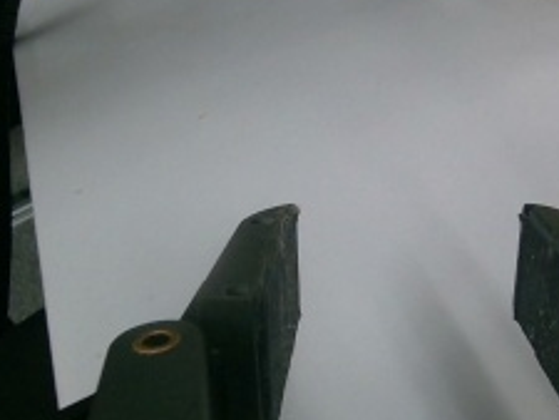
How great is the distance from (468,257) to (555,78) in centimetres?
7.9

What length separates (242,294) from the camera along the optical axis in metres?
0.075

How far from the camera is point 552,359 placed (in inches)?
3.17

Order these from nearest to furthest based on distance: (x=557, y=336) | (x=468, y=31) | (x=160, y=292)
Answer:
(x=557, y=336), (x=160, y=292), (x=468, y=31)

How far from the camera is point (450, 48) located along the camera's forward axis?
206 millimetres

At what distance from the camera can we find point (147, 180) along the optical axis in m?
0.220

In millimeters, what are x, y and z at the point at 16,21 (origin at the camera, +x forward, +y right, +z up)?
(334, -147, 107)

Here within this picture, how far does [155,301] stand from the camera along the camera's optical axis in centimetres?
18.4

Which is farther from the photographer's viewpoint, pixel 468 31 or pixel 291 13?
pixel 291 13

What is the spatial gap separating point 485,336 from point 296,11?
0.587 ft

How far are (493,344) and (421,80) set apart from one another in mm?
108

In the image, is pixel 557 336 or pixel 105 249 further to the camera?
pixel 105 249

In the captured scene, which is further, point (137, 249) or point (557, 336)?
point (137, 249)

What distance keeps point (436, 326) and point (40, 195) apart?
16.9 centimetres

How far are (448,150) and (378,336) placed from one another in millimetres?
70

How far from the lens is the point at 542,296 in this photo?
84 mm

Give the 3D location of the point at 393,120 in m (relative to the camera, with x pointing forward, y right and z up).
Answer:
(0.194, 0.042, 0.033)

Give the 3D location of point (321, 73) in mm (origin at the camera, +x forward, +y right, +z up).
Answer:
(223, 18, 56)

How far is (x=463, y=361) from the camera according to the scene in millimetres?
135

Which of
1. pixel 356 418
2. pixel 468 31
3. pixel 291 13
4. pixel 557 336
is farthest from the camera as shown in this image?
pixel 291 13

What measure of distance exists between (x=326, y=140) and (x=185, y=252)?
6.4 centimetres

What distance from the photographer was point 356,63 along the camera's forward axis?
22.0cm

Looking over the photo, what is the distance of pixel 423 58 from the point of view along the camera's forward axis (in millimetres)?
208
